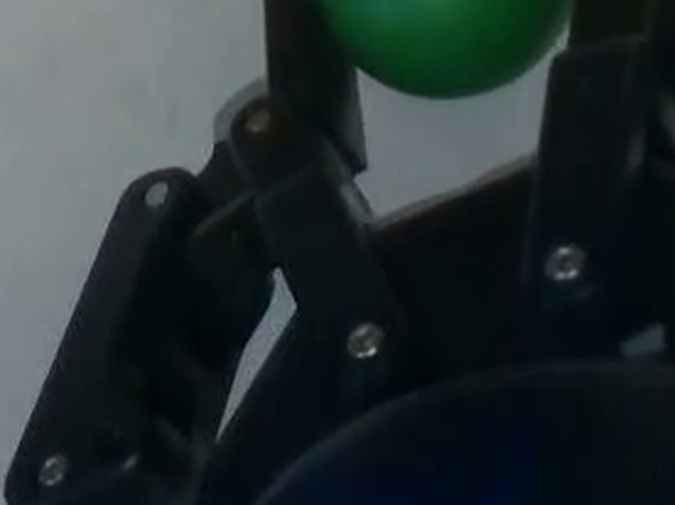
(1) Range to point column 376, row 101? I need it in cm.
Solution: Close to 47.8 cm.
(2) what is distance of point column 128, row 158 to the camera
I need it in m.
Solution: It's roughly 0.506 m from the lens.
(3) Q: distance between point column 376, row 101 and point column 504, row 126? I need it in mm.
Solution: It comes to 41 mm.
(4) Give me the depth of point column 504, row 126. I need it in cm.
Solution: Approximately 47.8 cm.
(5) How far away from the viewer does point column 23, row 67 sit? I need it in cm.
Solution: About 49.0 cm from the camera.
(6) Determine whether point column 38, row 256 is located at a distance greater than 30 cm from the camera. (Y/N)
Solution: Y
